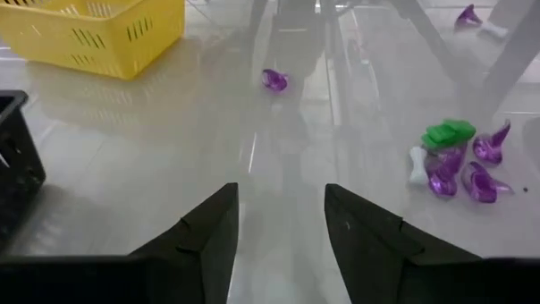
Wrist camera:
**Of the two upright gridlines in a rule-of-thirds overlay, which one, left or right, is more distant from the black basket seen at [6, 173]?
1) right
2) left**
1) right

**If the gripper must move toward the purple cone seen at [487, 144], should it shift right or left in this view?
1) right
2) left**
1) right

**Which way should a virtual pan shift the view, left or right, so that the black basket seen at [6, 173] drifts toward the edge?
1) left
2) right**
2) right

